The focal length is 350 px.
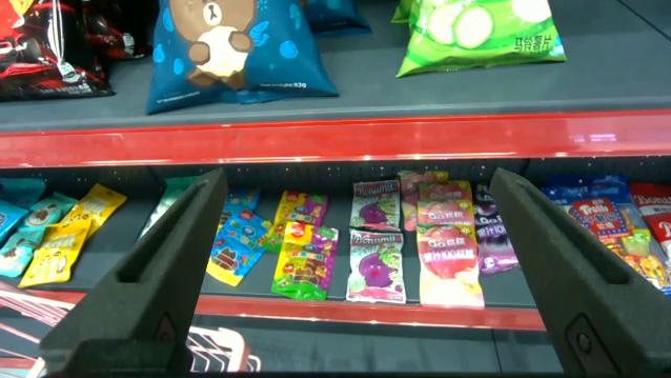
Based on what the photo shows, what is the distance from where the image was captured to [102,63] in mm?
495

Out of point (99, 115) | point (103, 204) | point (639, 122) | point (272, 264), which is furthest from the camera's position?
point (103, 204)

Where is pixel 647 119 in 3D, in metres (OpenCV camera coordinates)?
(0.270, -0.060, 0.303)

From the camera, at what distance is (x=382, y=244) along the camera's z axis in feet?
2.27

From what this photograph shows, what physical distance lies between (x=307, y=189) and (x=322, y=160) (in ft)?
1.61

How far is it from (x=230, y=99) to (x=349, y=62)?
0.14 m

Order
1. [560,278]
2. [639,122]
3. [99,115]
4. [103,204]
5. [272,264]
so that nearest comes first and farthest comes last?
[560,278] → [639,122] → [99,115] → [272,264] → [103,204]

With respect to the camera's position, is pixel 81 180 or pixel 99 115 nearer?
pixel 99 115

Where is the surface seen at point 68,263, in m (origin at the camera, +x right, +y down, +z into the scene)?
(-0.671, 0.188, 0.876)

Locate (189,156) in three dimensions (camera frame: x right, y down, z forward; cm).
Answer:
(-15.5, -3.5, 37.2)

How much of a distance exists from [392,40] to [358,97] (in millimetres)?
136

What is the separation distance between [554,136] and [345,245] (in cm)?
46.4

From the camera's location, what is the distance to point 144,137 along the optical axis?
0.38 m

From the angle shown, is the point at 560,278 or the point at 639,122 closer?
the point at 560,278

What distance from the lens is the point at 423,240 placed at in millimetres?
681

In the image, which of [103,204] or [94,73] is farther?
[103,204]

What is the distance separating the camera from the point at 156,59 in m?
0.36

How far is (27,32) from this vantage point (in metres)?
0.42

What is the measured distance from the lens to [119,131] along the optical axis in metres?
0.39

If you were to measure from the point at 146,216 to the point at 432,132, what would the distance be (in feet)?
2.81

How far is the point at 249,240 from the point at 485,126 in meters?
0.55

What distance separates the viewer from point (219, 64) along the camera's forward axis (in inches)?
13.11

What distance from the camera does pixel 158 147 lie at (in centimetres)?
37.6
